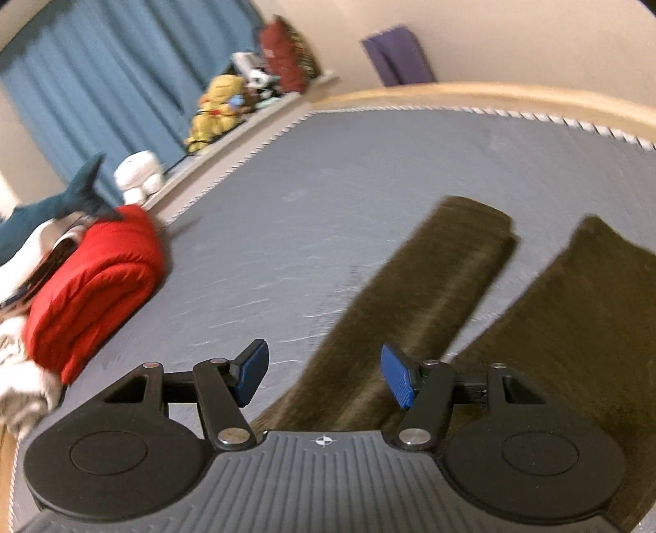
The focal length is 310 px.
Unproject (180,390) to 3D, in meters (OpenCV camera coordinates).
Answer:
(-0.044, 0.035, 0.081)

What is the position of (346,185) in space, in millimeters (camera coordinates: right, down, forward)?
(40, -184, 606)

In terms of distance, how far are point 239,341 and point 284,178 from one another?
0.533 metres

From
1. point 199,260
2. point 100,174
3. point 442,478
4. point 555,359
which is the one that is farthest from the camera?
point 100,174

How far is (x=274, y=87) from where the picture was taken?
4.180 feet

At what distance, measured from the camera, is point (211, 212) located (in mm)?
981

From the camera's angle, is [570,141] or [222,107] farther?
[222,107]

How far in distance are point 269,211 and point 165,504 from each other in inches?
28.21

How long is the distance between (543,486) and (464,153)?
21.33 inches

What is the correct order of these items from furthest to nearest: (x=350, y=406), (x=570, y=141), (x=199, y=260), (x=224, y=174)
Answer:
1. (x=224, y=174)
2. (x=199, y=260)
3. (x=570, y=141)
4. (x=350, y=406)

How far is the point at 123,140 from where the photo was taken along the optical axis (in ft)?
4.781

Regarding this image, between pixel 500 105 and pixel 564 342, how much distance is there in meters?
0.527

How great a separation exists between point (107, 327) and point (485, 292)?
94.3 centimetres

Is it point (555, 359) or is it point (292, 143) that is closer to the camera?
point (555, 359)

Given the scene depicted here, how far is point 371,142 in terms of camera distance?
0.703 metres

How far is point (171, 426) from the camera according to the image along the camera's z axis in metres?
0.056

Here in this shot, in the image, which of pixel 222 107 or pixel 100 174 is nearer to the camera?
pixel 222 107

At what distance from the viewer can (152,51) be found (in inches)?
49.66

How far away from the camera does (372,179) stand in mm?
567

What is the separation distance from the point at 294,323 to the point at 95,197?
81.9 cm

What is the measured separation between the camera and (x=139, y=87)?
1.335 m

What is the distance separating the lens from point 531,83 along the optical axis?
0.676 meters

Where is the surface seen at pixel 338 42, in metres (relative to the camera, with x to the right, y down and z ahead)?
(0.055, -1.100, 1.134)
